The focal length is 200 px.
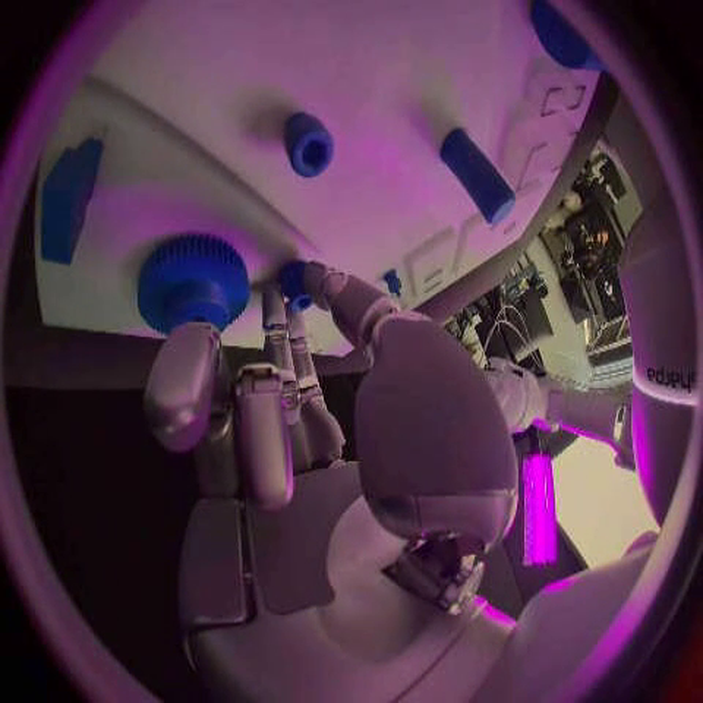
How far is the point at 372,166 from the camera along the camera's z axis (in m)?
0.072

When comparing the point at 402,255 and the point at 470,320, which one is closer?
the point at 402,255

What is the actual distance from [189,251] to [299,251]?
0.198ft

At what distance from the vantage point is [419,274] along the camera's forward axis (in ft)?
0.654

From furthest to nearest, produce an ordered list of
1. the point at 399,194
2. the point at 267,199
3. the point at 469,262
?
the point at 469,262
the point at 399,194
the point at 267,199

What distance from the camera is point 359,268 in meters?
0.155

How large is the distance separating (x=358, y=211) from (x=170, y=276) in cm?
9.5

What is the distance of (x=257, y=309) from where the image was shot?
5.41 inches

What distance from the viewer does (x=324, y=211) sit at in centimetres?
9.0

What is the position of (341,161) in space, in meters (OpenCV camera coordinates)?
(-0.001, -0.061, 0.066)

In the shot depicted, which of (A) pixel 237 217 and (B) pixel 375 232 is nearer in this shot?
(A) pixel 237 217

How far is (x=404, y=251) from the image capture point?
0.158 m

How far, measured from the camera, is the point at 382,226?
0.118 meters

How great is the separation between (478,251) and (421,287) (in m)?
0.093

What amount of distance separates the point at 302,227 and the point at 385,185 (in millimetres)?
46

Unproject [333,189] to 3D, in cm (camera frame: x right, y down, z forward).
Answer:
(-0.5, -5.9, 7.9)

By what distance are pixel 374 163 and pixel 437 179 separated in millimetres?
45

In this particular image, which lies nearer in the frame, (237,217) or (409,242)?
(237,217)

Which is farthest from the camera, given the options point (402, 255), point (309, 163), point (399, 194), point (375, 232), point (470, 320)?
point (470, 320)

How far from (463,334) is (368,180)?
1575 mm

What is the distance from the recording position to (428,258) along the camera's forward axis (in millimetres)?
176

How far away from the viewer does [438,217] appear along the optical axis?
127 mm

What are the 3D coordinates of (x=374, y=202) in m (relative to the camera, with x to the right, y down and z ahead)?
(0.016, -0.063, 0.095)
